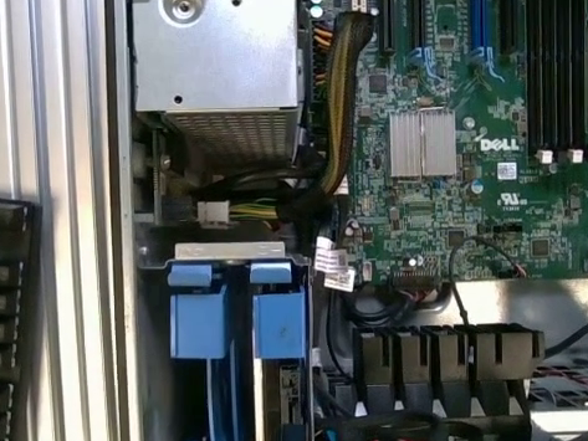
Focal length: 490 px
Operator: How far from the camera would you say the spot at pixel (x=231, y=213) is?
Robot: 25.3 centimeters
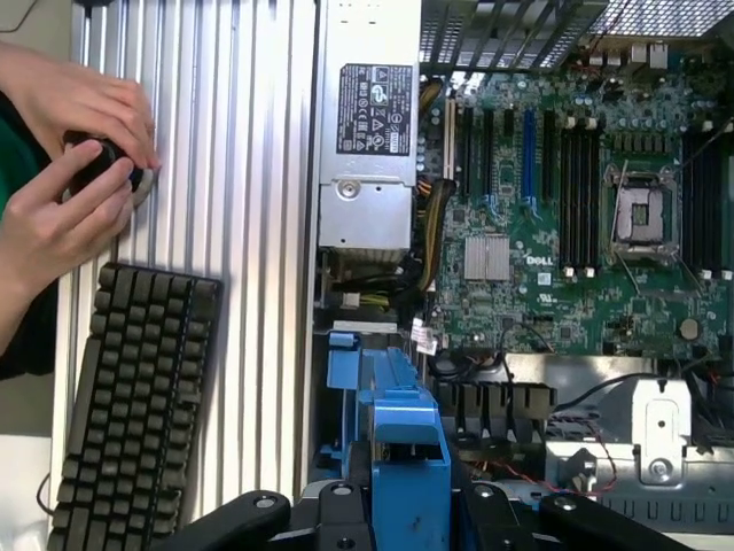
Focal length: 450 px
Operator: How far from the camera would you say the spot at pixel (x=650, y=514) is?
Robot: 35.9 centimeters
